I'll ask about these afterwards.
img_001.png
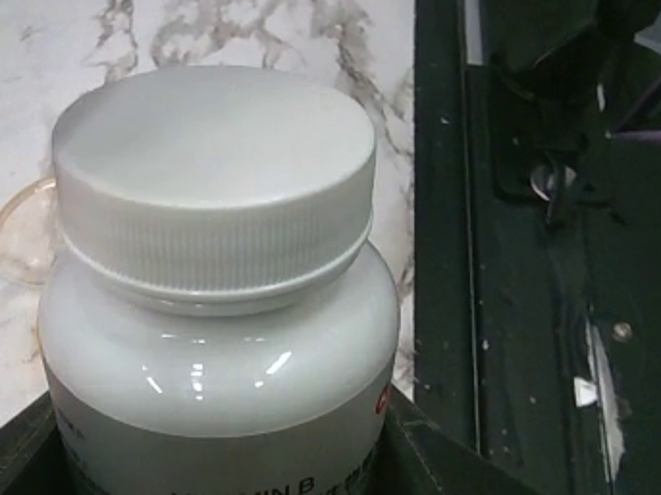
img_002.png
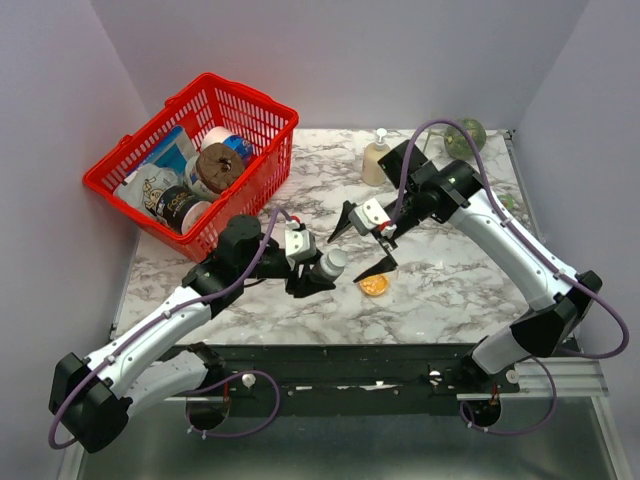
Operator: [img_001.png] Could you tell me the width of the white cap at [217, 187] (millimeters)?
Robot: 35
